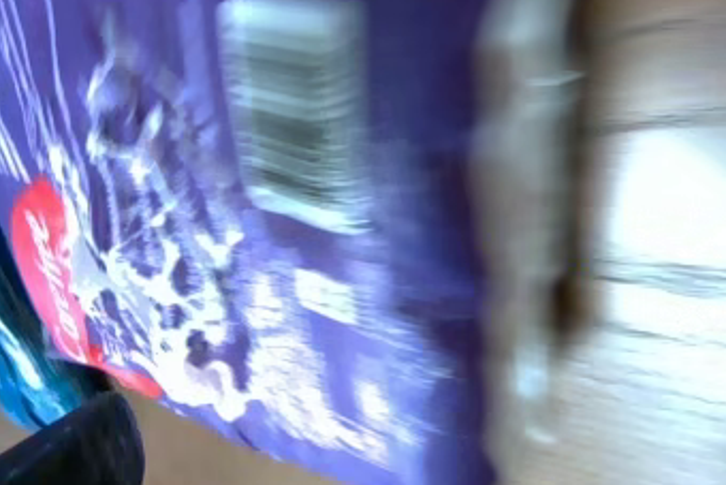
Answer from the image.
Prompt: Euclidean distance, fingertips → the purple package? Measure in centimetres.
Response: 5.7 cm

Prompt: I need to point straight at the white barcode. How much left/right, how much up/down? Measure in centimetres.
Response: 2.1 cm to the left, 4.1 cm up

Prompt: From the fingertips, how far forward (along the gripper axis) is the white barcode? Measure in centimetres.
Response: 2.2 cm

